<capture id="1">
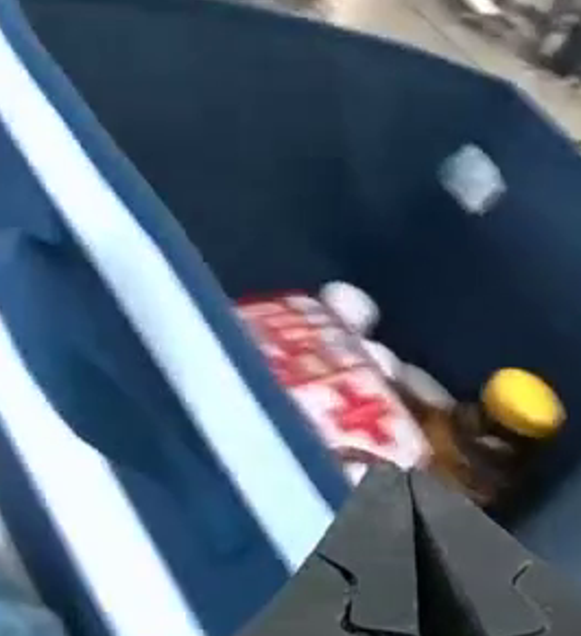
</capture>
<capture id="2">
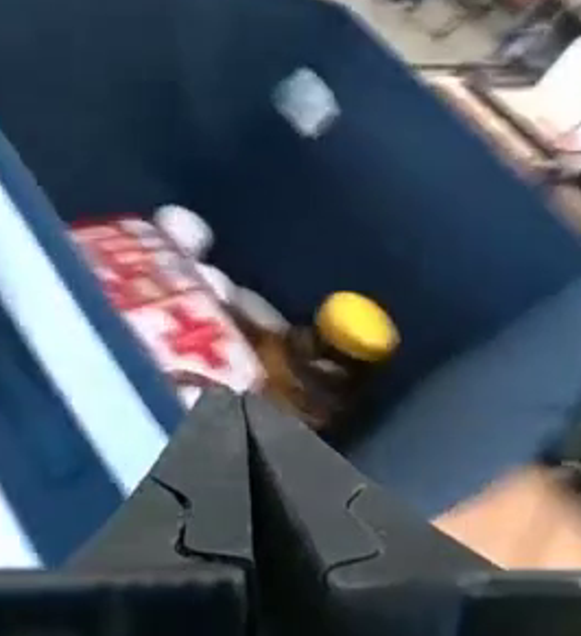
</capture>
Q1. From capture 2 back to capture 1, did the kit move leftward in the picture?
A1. No

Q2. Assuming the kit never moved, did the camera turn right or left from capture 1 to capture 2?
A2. Right

